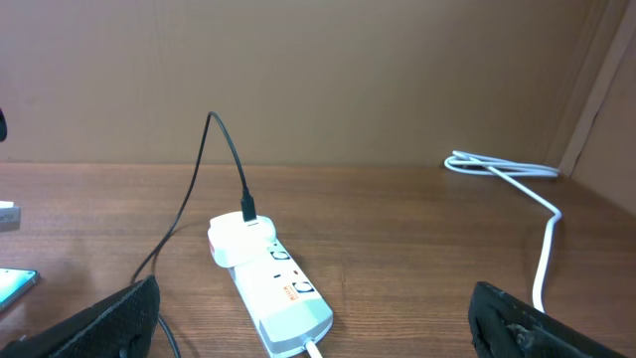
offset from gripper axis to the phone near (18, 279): 306 mm left and 160 mm down.
